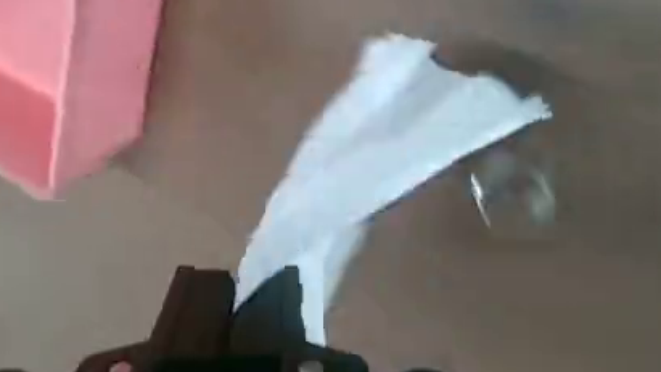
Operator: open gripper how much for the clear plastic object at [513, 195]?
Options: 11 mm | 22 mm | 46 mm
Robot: 46 mm
